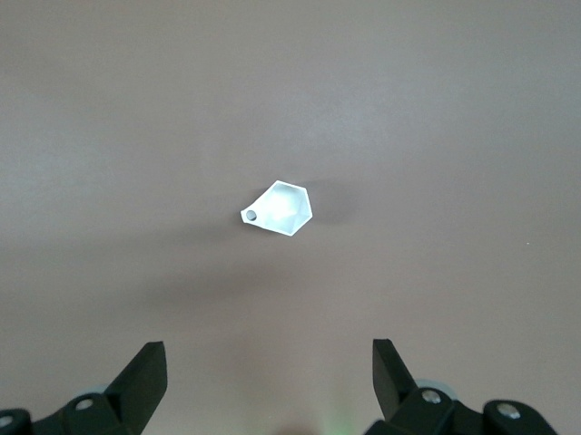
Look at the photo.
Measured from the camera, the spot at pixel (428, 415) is 10cm away.
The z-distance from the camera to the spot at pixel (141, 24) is 59cm.
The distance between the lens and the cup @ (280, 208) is 61cm.
